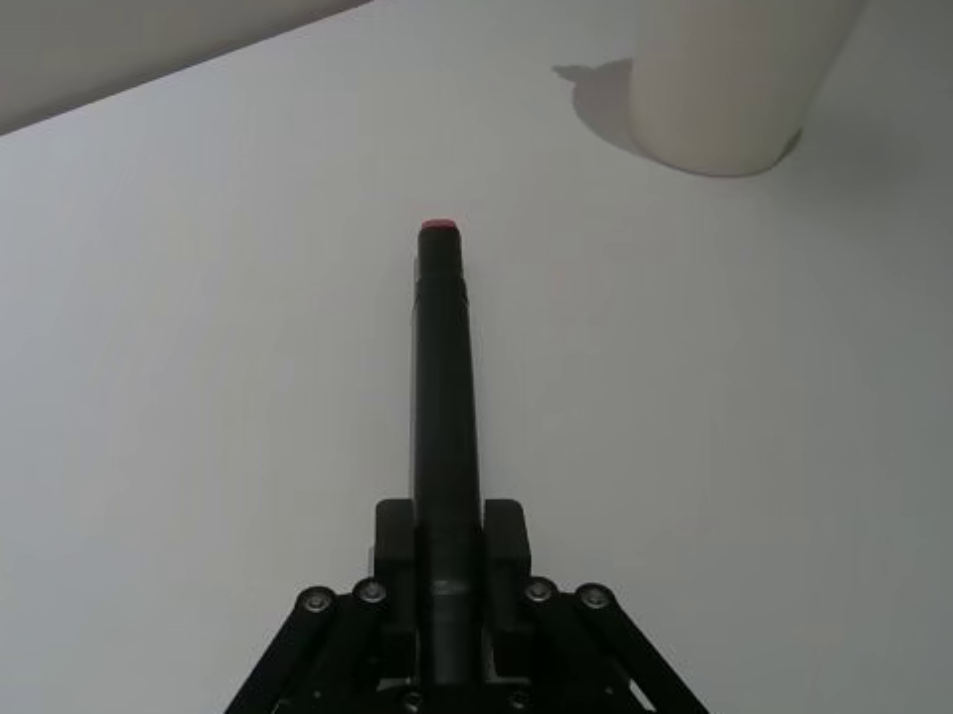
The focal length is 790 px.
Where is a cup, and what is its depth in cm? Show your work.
Position in the image: (751, 42)
Opposite edges: (641, 0), (849, 33)
Size in pixels = sqrt((849 - 641)^2 + (33 - 0)^2) = 211 px
Real size: about 6.9 cm
Distance from the camera = focal length * real size / size in pixels = 790 * 6.9 / 211 = 25.8 cm
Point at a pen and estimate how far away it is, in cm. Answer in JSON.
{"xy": [442, 396], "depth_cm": 19.2}
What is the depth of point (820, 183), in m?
0.29
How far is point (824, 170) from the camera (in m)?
0.30
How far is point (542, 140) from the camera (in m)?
0.31
